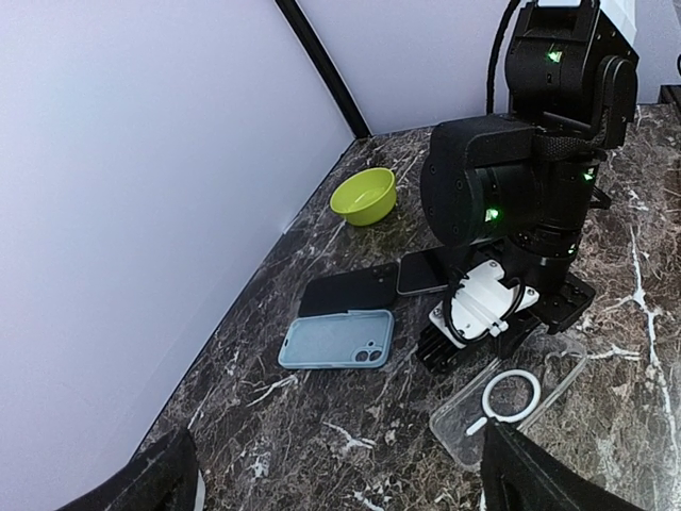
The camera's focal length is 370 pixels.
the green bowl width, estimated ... 10.8 cm.
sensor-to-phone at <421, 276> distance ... 44.8 cm.
